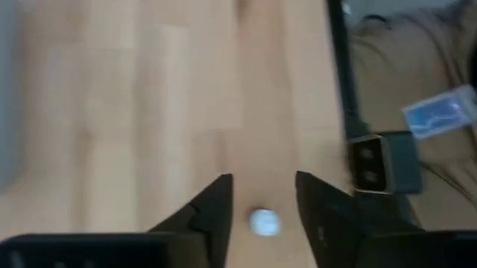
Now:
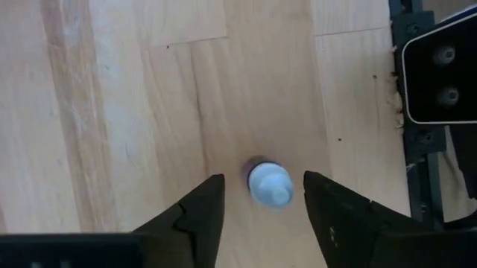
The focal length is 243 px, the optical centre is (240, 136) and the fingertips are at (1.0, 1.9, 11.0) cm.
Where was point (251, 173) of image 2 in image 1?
[253, 214]
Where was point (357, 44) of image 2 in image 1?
[325, 135]
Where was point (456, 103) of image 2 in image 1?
[377, 182]
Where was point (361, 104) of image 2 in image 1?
[327, 175]
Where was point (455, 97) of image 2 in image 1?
[376, 178]
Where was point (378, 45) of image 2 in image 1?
[337, 138]
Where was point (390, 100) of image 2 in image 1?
[344, 174]
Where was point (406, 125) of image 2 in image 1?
[356, 191]
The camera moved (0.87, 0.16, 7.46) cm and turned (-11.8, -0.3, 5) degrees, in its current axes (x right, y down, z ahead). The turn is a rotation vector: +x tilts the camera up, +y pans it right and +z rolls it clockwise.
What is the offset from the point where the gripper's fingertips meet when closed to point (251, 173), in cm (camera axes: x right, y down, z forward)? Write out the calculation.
In image 1: (253, 214)
Lens distortion: small, but the point shifts too little to triangulate reliably
Depth ~ 10.6 cm
Right of the camera = (x - centre x) * depth / focal length = (251 - 240) * 10.6 / 243 = 0.5 cm
Down from the camera = (y - centre y) * depth / focal length = (173 - 136) * 10.6 / 243 = 1.6 cm
Offset = (right, down, depth) - fingertips = (0.5, 1.6, 10.6) - (1.0, 1.9, 11.0) = (-0.5, -0.3, -0.4) cm
Between the fingers? yes
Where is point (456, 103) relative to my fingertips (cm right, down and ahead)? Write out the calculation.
In image 1: (377, 182)
Lens distortion: small
Corrected for the turn = (377, 182) rotated by (11.8, 0.3, -5) degrees = (378, 120)
Parallax in x = 378 - 456 = -78 px
Pixels from centre = 378 - 240 = 138 px
Depth = (focal length * move right - pixels from centre * move ahead) / parallax = (243 * 0.87 - 138 * 7.46) / (-78) = (211.41 - 1029.48) / (-78) = -818.07 / (-78) = 10.5 cm
Right of the camera ~ 9.5 cm
Down from the camera ~ -1.4 cm
Offset = (right, down, depth) - fingertips = (9.5, -1.4, 10.5) - (1.0, 1.9, 11.0) = (8.5, -3.3, -0.5) cm
Between the fingers? no
